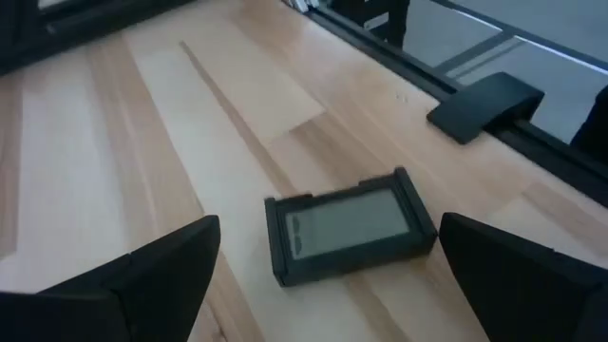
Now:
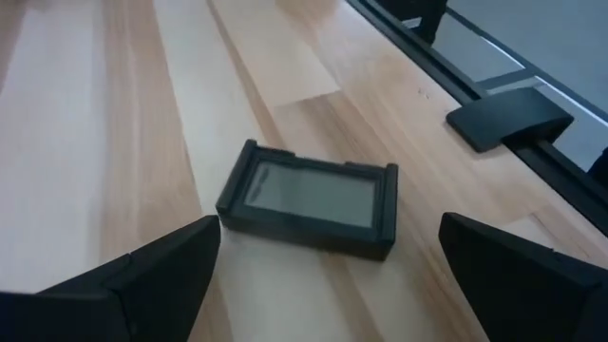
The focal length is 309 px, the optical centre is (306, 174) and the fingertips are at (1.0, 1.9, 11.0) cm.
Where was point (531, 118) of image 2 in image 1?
[506, 101]
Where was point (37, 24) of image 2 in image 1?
[35, 103]
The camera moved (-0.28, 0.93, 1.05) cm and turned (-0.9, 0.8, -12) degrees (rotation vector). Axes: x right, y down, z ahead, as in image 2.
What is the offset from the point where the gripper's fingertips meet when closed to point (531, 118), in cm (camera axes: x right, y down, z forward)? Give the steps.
Same point in image 1: (506, 101)
Lens distortion: small
Corrected for the turn = (506, 101) rotated by (0.9, -0.8, 12) degrees = (512, 139)
Shift in y = 139 - 118 = 21 px
Pixels from centre = 139 - 174 = -35 px
Depth = (focal length × move down - pixels from centre × move ahead) / shift = (309 × 0.93 - (-35) × 1.05) / 21 = (287.37 - (-36.75)) / 21 = 324.12 / 21 = 15.4 cm
Right of the camera ≈ 11.4 cm
Down from the camera ≈ -2.8 cm
From the fingertips = (right, down, depth) - fingertips = (11.4, -2.8, 15.4) - (1.0, 1.9, 11.0) = (10.4, -4.7, 4.4) cm
Is that point where the fingertips would close? no
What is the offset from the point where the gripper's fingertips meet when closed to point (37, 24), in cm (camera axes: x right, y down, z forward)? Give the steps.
Same point in image 1: (35, 103)
Lens distortion: small, but the parallax is too slight for a reliable depth
Estimated depth ≈ 21.7 cm
Right of the camera ≈ -19.1 cm
Down from the camera ≈ -10.7 cm
From the fingertips = (right, down, depth) - fingertips = (-19.1, -10.7, 21.7) - (1.0, 1.9, 11.0) = (-20.1, -12.6, 10.7) cm
Is that point where the fingertips would close? no
